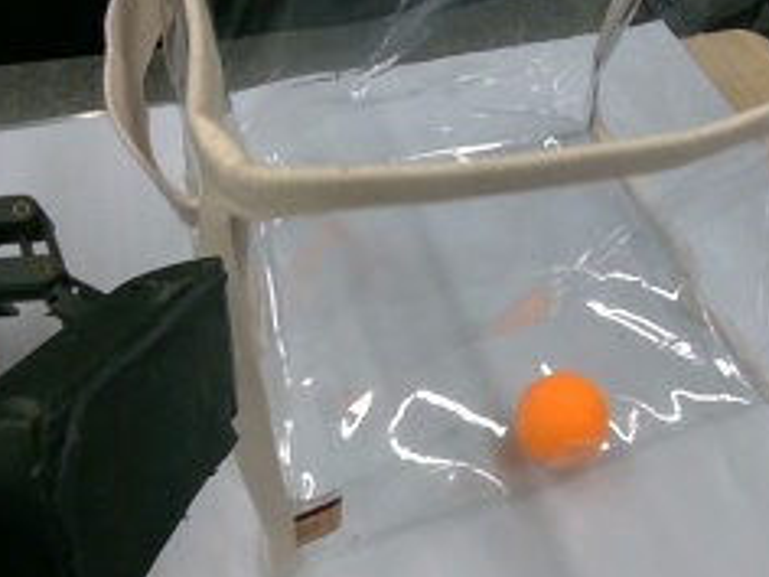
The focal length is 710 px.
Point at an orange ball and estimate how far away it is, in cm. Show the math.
Position in the image: (562, 412)
Endpoints: (516, 420), (607, 420)
Apparent span = 607 - 516 = 91 px
True span ≈ 3.9 cm
Depth = focal length * true span / apparent span = 710 * 3.9 / 91 = 30.4 cm
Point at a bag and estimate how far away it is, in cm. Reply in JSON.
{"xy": [594, 96], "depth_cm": 42.9}
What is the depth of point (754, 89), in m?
0.49
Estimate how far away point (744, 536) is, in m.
0.31
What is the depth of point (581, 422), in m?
0.29
